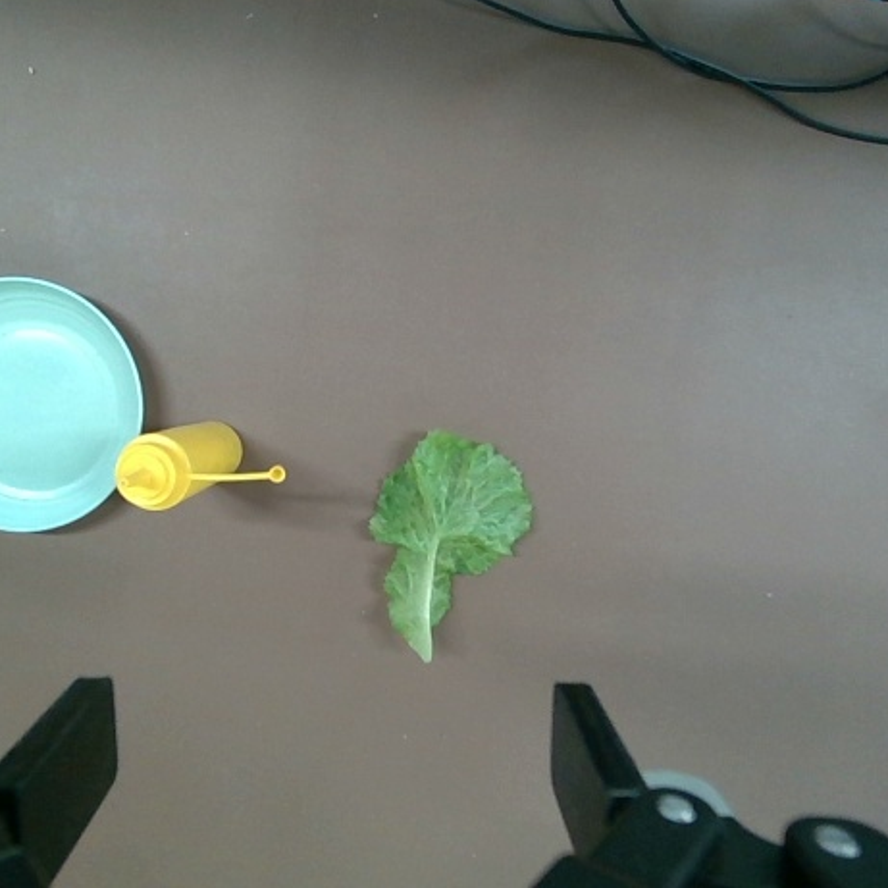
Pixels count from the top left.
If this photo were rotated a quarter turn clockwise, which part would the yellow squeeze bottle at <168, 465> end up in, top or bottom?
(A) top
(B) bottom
A
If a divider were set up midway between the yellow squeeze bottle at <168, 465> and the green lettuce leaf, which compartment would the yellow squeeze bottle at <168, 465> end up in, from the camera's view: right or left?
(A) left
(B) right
A
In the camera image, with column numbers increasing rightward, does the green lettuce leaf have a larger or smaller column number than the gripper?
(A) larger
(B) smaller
A
